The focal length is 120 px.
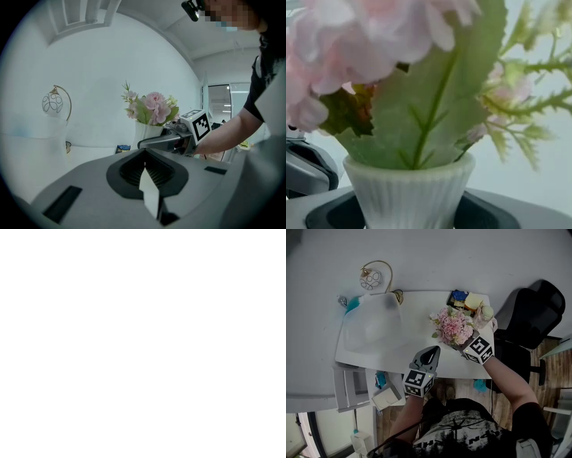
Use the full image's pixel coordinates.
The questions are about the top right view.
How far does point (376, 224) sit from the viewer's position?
4.8 centimetres

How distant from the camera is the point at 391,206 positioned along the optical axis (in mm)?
46

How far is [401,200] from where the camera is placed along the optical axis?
0.153ft

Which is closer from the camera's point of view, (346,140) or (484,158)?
(346,140)

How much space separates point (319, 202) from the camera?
35mm

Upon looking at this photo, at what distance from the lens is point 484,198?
6.1 cm

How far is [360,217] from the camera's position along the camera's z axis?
53 millimetres

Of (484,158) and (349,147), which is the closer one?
(349,147)

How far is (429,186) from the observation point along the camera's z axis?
0.050 m

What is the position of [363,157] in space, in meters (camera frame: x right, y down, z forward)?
(-0.033, 0.021, 0.050)

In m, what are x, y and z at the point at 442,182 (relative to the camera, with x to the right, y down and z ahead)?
(0.008, 0.034, 0.053)

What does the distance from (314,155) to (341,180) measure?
2.020ft

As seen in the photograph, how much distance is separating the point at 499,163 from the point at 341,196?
0.489 meters

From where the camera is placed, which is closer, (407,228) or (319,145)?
(407,228)

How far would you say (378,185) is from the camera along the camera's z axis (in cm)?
4.5

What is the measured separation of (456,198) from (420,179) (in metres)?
0.031

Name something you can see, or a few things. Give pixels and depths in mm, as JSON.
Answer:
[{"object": "white vase", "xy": [410, 207], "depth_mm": 48}]

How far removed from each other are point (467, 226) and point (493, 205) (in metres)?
0.025
